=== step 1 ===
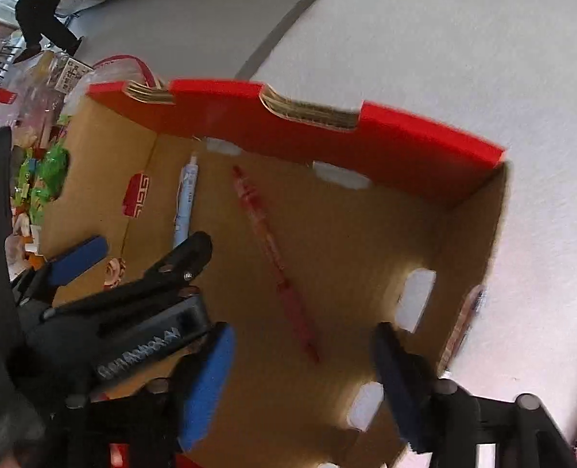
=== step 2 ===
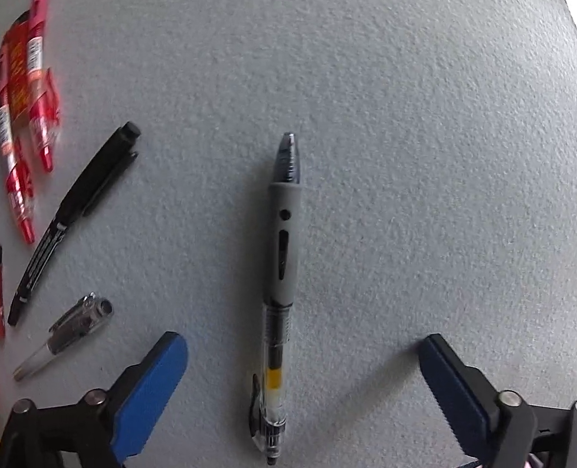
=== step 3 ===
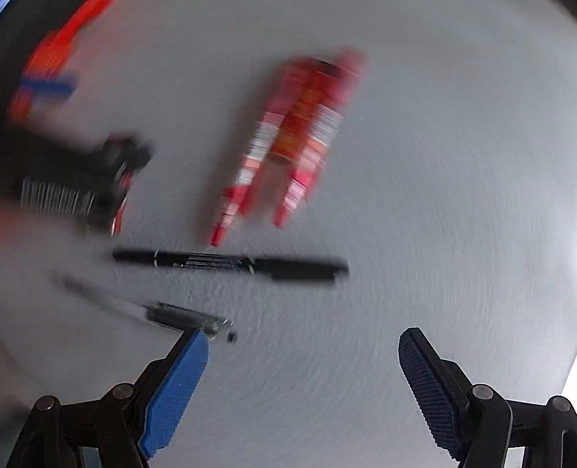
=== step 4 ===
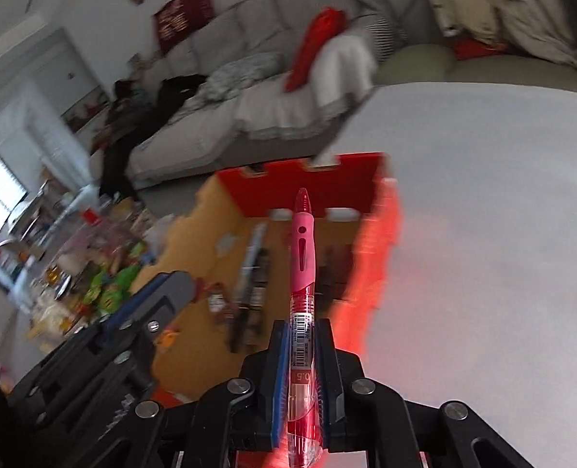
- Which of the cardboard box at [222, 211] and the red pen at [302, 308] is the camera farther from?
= cardboard box
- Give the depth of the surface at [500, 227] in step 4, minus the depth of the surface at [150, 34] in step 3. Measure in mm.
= 62
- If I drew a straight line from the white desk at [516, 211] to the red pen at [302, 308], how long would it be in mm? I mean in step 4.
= 283
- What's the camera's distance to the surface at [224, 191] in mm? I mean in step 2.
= 91
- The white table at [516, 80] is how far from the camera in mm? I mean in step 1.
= 153
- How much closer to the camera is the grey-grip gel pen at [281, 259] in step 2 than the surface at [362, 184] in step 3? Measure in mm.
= 81
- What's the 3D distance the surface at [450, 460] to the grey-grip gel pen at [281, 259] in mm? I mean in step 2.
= 153
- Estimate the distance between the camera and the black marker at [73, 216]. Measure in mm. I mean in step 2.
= 92
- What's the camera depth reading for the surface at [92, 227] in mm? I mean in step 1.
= 209
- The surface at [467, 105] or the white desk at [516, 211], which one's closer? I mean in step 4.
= white desk at [516, 211]
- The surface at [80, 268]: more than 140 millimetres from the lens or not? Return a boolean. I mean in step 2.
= False
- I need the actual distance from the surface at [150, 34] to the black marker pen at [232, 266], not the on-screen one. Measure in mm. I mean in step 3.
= 204
